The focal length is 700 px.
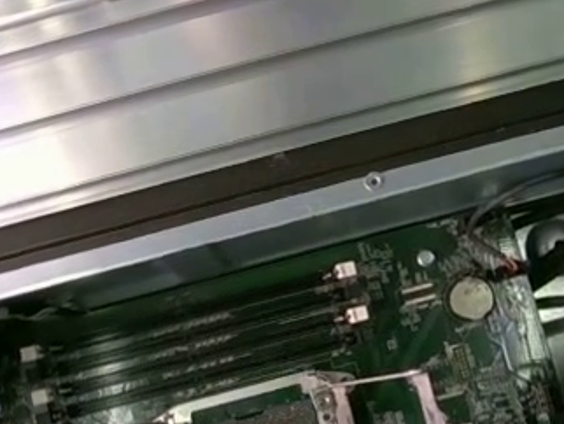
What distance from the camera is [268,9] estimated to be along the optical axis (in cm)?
38.1

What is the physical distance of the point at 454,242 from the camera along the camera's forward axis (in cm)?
33.1

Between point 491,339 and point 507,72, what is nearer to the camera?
point 491,339

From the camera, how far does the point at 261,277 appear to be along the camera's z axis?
32.6 centimetres

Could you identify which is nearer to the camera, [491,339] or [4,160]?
[491,339]

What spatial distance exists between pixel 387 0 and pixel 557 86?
20.8 cm

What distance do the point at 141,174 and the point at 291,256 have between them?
0.313 feet

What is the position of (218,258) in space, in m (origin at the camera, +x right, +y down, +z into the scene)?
(-0.026, 0.019, 0.282)

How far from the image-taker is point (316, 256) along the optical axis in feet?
1.07

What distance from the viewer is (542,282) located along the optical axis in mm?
338

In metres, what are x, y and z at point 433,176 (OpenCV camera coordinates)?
(0.040, -0.009, 0.184)

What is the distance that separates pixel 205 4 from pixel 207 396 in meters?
0.21

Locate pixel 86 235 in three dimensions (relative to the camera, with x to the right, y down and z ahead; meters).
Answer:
(-0.051, 0.006, 0.181)

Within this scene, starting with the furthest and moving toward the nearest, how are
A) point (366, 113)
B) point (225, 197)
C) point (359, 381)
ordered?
point (366, 113) > point (359, 381) > point (225, 197)

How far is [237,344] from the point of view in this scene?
0.32 meters

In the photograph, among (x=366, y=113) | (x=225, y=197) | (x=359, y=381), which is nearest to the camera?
(x=225, y=197)

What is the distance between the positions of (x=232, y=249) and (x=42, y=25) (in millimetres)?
192

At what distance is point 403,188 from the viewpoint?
18.4cm

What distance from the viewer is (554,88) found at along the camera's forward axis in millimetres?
188

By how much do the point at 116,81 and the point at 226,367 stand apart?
0.539ft

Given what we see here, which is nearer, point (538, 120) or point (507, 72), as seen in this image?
point (538, 120)

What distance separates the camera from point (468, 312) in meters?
0.32

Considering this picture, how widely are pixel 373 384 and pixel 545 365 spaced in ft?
0.27
